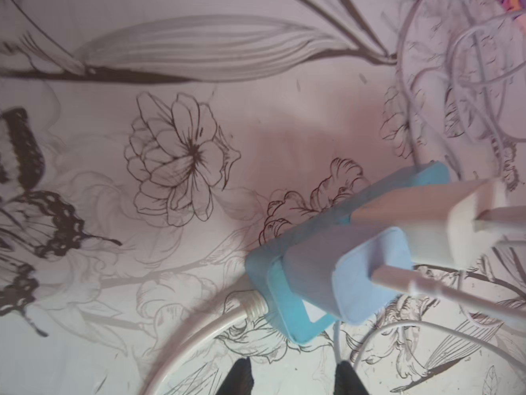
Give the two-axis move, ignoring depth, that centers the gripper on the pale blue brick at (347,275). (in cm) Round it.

Move 2 cm right and 3 cm up.

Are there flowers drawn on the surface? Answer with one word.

Yes

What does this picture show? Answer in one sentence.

It shows a blue power strip with two chunky plugs in it, resting on a surface with a floral and butterfly pattern.

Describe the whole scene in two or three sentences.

A blue power strip with a thick white cord lies on a pale surface printed with line-drawn flowers and butterflies. Two blocky plugs or adapters, one pale blue and one whitish, are plugged into it, and thin pale cables run across the right side. The dark tips of a gripper show at the bottom edge.

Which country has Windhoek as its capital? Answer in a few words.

Namibia

